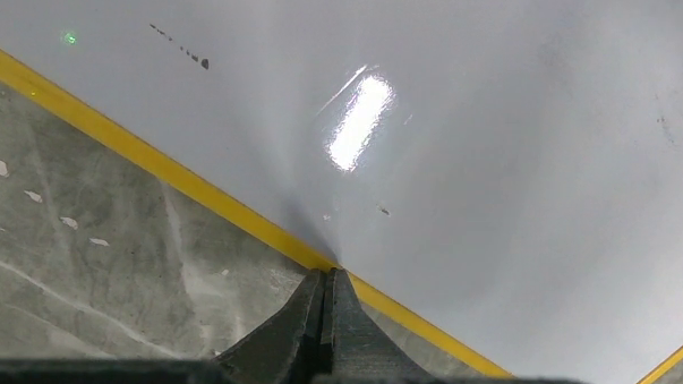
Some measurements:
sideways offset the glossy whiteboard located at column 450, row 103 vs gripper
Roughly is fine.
right by 3cm
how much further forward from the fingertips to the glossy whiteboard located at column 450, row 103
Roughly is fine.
3cm
